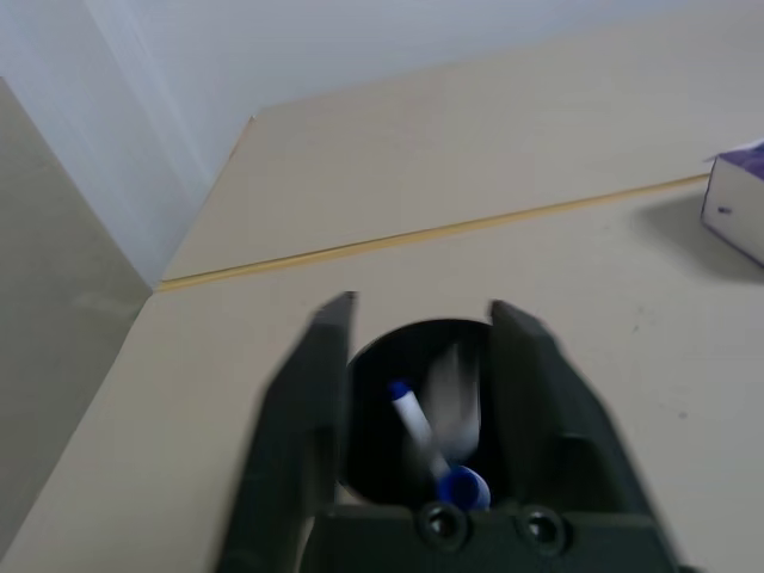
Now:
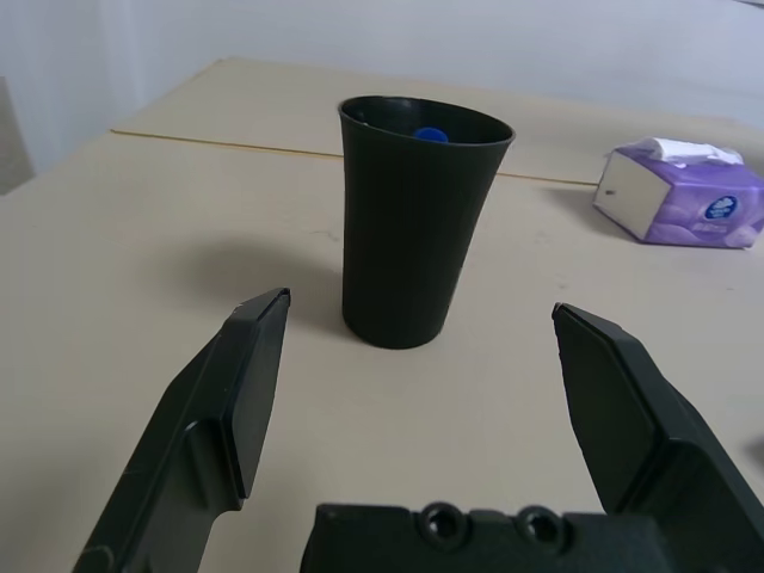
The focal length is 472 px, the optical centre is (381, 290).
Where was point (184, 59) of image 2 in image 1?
[228, 118]
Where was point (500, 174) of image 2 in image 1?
[578, 203]
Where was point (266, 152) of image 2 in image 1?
[308, 261]
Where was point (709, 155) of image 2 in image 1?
out of view
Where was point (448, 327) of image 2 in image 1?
hidden
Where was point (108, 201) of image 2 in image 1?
[166, 399]
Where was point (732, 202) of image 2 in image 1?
out of view
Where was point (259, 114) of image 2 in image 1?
[297, 197]
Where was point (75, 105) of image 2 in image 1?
[152, 198]
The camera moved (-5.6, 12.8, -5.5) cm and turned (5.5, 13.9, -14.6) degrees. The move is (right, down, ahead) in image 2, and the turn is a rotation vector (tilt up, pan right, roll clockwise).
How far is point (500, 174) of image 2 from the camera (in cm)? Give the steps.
Same point in image 1: (578, 203)
Lens distortion: small
Corrected for the turn = (578, 203) rotated by (-5.5, -13.9, 14.6) degrees = (462, 288)
Parallax in y = 288 - 174 = 114 px
Pixels from centre = 288 - 290 = -2 px
Depth = (focal length · move down - pixels from centre · move ahead) / parallax = (472 · 12.8 - (-2) · (-5.5)) / 114 = (6041.6 - 11) / 114 = 6030.6 / 114 = 52.9 cm
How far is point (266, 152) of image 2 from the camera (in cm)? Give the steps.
Same point in image 1: (308, 261)
Lens distortion: small
Corrected for the turn = (308, 261) rotated by (-5.5, -13.9, 14.6) degrees = (190, 272)
Parallax in y = 272 - 152 = 120 px
Pixels from centre = 272 - 290 = -18 px
Depth = (focal length · move down - pixels from centre · move ahead) / parallax = (472 · 12.8 - (-18) · (-5.5)) / 120 = (6041.6 - 99) / 120 = 5942.6 / 120 = 49.5 cm
